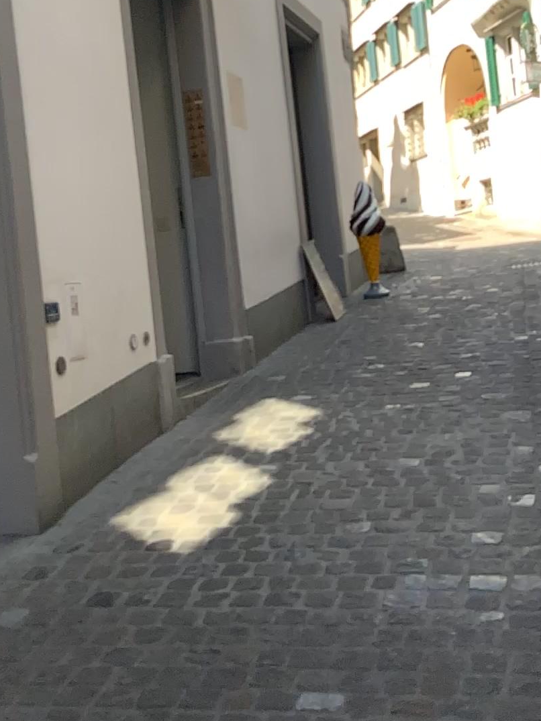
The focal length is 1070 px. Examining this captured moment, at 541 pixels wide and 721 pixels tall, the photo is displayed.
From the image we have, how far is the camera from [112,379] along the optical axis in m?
4.63

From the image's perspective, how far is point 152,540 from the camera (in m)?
3.61

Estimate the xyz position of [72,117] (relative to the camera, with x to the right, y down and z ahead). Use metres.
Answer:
(-0.83, -1.01, 4.39)

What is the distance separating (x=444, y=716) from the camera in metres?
2.37

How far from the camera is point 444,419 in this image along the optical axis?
467cm

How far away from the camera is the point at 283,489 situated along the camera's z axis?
398cm

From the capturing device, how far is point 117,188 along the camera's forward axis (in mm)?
4797

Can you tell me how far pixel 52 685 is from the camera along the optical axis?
272 cm

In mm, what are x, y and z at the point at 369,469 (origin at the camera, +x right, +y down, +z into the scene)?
(375, 411, 4109)

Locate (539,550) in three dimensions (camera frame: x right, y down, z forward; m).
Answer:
(0.78, 0.55, 3.16)

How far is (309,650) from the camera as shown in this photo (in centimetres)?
272

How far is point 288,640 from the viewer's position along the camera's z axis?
2787mm
